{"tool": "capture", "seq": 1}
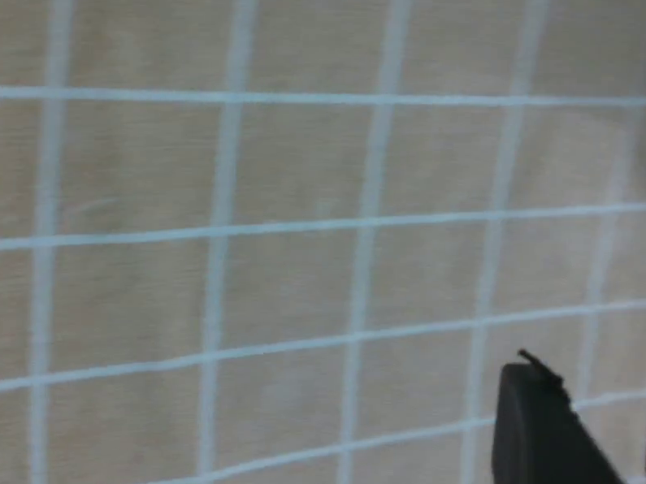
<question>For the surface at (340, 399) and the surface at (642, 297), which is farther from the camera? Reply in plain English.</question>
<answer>Between the surface at (642, 297) and the surface at (340, 399), the one that lies farther from the camera is the surface at (642, 297).</answer>
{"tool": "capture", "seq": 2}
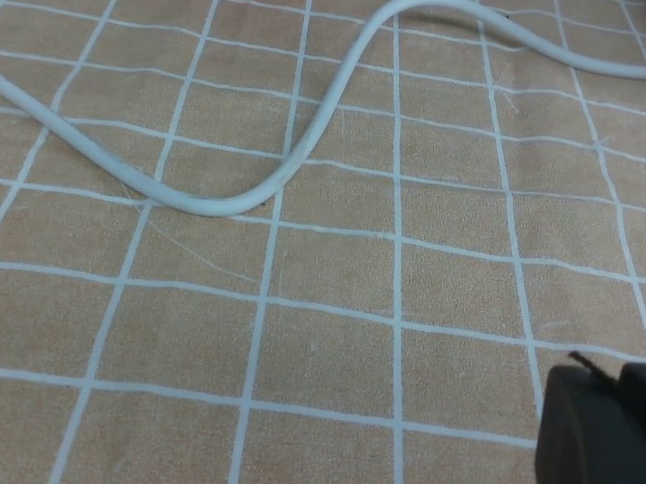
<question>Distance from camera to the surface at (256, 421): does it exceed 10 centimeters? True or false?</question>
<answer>true</answer>
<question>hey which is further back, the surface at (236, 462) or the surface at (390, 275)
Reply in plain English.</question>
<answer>Checking the surface at (236, 462) against the surface at (390, 275), the farther from the camera turns out to be the surface at (390, 275).</answer>
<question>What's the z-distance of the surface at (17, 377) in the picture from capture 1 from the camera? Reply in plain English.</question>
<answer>The surface at (17, 377) in the picture from capture 1 sits 20.2 centimeters from the camera.</answer>
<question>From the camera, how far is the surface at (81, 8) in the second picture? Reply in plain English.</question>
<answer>The distance between the lens and the surface at (81, 8) in the second picture is 33.6 centimeters.</answer>
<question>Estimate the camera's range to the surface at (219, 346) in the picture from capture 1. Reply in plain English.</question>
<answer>The depth of the surface at (219, 346) in the picture from capture 1 is 22.2 centimeters.</answer>
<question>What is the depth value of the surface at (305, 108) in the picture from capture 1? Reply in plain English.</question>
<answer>Measured from the camera, the surface at (305, 108) in the picture from capture 1 is 21.2 centimeters away.</answer>
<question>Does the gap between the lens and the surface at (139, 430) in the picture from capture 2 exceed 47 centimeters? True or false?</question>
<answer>false</answer>
